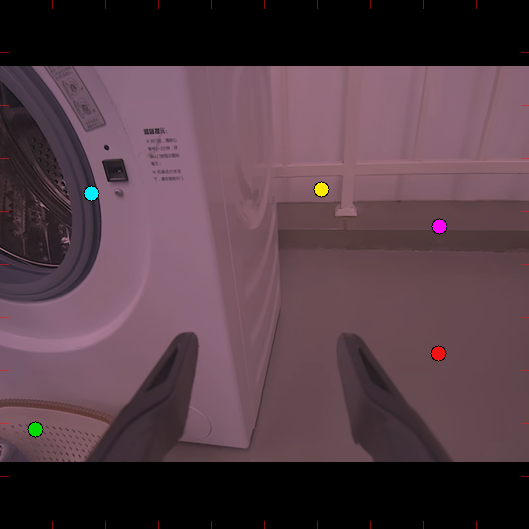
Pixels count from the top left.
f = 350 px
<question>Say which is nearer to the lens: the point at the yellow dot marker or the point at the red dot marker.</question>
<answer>The point at the red dot marker</answer>
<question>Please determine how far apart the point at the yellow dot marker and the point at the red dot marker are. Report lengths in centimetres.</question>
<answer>71.8 cm</answer>
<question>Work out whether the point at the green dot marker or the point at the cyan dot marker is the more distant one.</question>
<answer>The point at the green dot marker</answer>
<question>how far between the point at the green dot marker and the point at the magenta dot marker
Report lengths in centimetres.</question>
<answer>113.4 cm</answer>
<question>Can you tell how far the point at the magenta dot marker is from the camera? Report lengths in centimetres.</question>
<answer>111.2 cm</answer>
